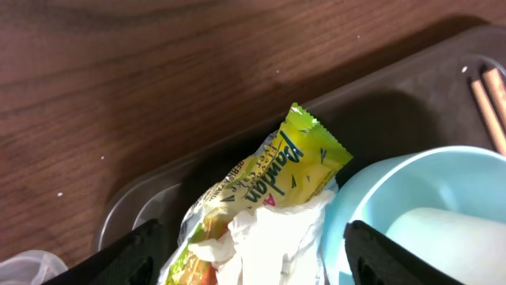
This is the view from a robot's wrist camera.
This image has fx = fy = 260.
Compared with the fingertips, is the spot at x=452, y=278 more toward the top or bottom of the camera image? Bottom.
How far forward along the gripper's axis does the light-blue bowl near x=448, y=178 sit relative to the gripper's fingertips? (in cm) 6 centimetres.
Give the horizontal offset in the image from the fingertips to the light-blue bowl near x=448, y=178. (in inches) Right: 5 inches.
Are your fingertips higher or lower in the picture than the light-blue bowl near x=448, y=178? Lower.
